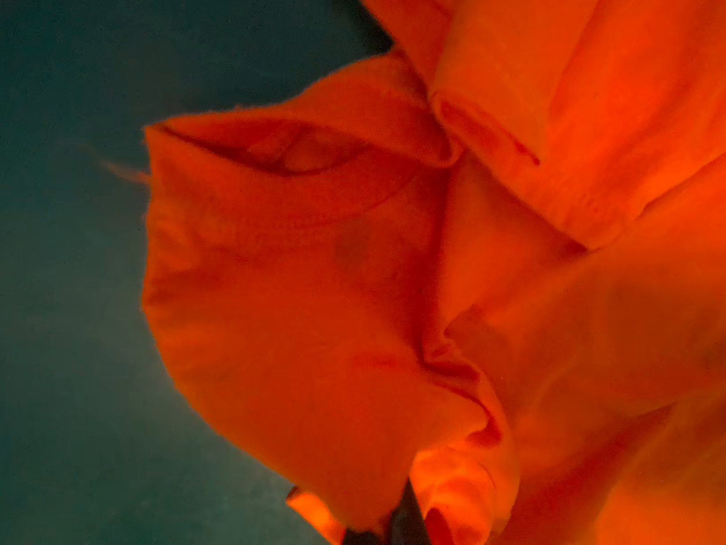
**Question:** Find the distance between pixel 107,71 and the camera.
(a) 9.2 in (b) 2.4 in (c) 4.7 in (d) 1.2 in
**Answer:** (c)

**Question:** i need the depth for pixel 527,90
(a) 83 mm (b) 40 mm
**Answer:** (a)

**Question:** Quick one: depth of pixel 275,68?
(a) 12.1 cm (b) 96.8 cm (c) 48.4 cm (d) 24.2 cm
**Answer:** (a)

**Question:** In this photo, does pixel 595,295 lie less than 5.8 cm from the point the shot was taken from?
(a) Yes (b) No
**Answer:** (b)

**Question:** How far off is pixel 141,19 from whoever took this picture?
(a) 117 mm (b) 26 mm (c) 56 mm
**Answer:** (a)

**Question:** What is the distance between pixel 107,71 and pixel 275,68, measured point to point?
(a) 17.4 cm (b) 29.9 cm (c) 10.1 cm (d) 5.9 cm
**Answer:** (d)

